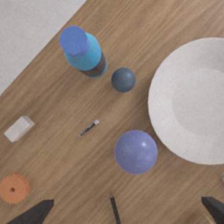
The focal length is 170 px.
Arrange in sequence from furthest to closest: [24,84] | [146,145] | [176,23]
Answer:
[24,84] > [176,23] > [146,145]

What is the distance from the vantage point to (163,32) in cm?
27.6

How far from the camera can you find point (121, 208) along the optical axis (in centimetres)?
29.6

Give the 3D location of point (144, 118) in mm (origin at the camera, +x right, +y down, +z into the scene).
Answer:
(58, 12, 285)

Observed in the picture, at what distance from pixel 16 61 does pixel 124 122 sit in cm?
106.6

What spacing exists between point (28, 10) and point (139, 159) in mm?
1222

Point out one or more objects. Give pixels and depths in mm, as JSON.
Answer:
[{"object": "pencil", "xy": [114, 208], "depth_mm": 289}, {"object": "block", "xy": [19, 128], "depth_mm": 291}, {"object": "plate", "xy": [212, 101], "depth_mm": 269}, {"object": "bottle", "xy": [82, 51], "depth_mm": 183}, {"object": "bolt", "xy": [90, 127], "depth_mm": 288}, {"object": "ball", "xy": [135, 152], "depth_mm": 223}]

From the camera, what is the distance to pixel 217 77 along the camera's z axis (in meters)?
0.27

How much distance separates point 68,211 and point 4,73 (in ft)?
3.55

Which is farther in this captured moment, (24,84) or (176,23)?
(24,84)

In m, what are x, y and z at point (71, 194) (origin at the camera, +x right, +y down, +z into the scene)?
(-0.072, 0.148, 0.303)

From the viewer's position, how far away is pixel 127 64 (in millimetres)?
284

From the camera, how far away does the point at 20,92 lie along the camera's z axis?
0.999 ft

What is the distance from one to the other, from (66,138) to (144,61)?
0.626 feet

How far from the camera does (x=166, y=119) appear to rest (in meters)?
0.27

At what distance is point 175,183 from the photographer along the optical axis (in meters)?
0.28

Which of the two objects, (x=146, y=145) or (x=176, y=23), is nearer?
(x=146, y=145)

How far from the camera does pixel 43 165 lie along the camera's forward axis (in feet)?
1.00
